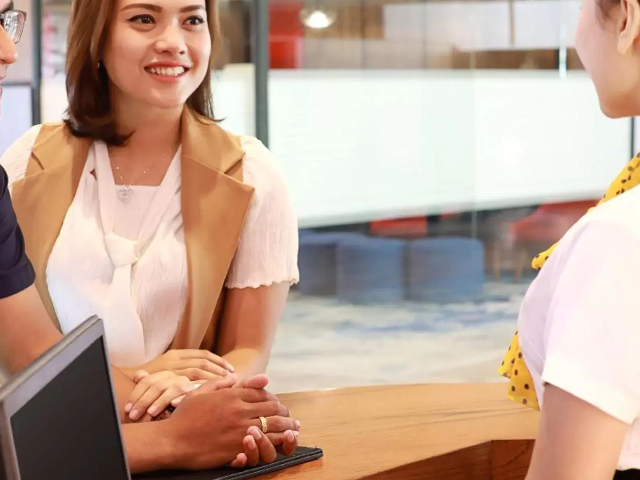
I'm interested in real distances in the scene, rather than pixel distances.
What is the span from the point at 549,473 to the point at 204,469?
81cm

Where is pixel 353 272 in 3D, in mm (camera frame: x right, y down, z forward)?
(229, 223, 9627)

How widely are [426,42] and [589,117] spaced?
2.42 metres

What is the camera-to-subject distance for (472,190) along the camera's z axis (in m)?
10.6

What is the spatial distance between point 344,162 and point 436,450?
272 inches

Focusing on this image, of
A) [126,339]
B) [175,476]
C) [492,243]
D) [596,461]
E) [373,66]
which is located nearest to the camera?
[596,461]

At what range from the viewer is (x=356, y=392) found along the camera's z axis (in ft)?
9.59

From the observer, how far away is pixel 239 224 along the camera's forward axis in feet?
9.83

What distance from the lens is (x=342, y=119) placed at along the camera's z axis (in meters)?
9.15

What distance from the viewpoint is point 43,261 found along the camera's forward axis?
2.98 meters

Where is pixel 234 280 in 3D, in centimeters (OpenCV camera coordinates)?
(-19, 9, 306)

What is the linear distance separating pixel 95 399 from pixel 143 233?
1.57m

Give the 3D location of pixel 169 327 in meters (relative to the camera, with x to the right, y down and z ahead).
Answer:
(-0.33, 0.19, 3.04)

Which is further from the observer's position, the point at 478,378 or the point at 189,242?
the point at 478,378

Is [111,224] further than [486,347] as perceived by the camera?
No

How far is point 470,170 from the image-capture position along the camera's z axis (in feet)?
34.5

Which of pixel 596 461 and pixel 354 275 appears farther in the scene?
pixel 354 275

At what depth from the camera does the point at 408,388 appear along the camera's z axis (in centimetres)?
299

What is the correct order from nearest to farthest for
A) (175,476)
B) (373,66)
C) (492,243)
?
(175,476), (373,66), (492,243)

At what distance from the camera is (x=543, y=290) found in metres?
1.58

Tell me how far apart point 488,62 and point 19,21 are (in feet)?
27.7

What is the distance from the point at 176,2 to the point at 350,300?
6.89m

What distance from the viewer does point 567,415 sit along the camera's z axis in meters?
1.46
